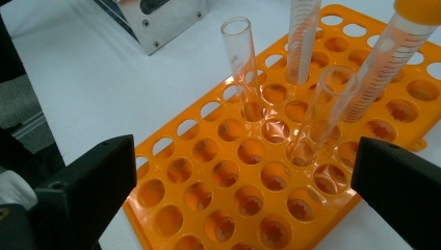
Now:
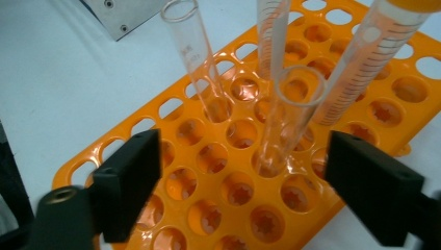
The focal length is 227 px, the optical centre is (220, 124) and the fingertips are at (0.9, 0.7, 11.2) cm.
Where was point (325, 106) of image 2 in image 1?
[348, 107]
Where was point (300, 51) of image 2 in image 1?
[320, 61]
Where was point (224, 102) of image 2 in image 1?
[258, 104]
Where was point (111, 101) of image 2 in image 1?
[148, 108]
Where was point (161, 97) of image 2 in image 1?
[202, 101]
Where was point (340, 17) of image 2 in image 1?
[356, 30]
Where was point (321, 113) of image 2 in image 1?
[346, 111]
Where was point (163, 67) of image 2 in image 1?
[193, 78]
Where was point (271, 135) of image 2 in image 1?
[309, 124]
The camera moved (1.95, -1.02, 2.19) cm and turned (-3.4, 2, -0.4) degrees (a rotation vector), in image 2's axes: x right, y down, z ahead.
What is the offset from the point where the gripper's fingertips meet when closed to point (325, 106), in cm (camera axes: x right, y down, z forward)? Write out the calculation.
Same point in image 1: (348, 107)
Lens distortion: small, but the shift is too small to rely on once the turn is undone
Depth ≈ 11.7 cm
Right of the camera = (x − centre x) × depth ÷ focal length = (325 − 220) × 11.7 ÷ 227 = 5.4 cm
Down from the camera = (y − centre y) × depth ÷ focal length = (106 − 124) × 11.7 ÷ 227 = -0.9 cm
Offset = (right, down, depth) − fingertips = (5.4, -0.9, 11.7) − (0.9, 0.7, 11.2) = (4.5, -1.6, 0.5) cm
Between the fingers? maybe
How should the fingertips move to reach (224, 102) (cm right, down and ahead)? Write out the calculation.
Same point in image 1: (258, 104)
Lens distortion: small
Corrected for the turn = (258, 104) rotated by (3.4, -2, 0.4) degrees = (250, 91)
Disparity in x = 250 − 224 = 26 px
Pixels from centre = 250 − 220 = 30 px
Depth = (focal length × move right − pixels from centre × move ahead) ÷ disparity = (227 × 1.95 − 30 × 2.19) ÷ 26 = (442.65 − 65.7) ÷ 26 = 376.95 ÷ 26 = 14.5 cm
Right of the camera = (x − centre x) × depth ÷ focal length = (224 − 220) × 14.5 ÷ 227 = 0.3 cm
Down from the camera = (y − centre y) × depth ÷ focal length = (102 − 124) × 14.5 ÷ 227 = -1.4 cm
Offset = (right, down, depth) − fingertips = (0.3, -1.4, 14.5) − (0.9, 0.7, 11.2) = (-0.6, -2.1, 3.3) cm
Between the fingers? no
